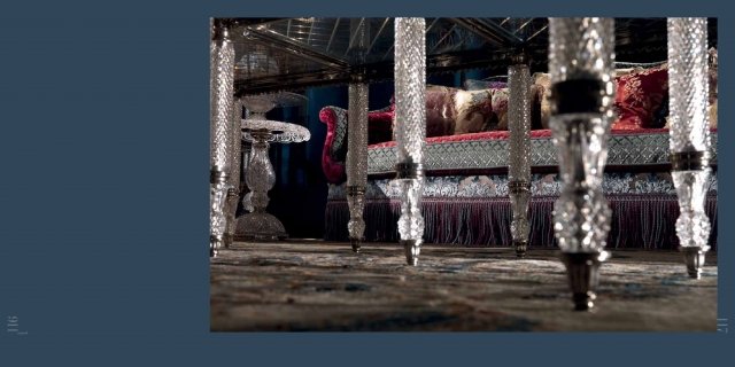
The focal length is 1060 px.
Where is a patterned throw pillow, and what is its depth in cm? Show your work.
Location: (640, 98)
Opposite edges: (625, 129), (663, 65)
Size in the image = √((663 − 625)² + (129 − 65)²) = 74 px
Real size ≈ 31.9 cm
Distance = focal length × real size ÷ size in the image = 1060 × 31.9 ÷ 74 = 456.9 cm
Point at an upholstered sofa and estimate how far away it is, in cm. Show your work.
Location: (485, 168)
Opposite edges: (326, 174), (716, 161)
Size in the image = √((716 − 326)² + (174 − 161)²) = 390 px
Real size ≈ 170.2 cm
Distance = focal length × real size ÷ size in the image = 1060 × 170.2 ÷ 390 = 462.6 cm
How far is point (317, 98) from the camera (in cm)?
609.2
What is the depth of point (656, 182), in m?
4.233
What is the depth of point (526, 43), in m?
3.813
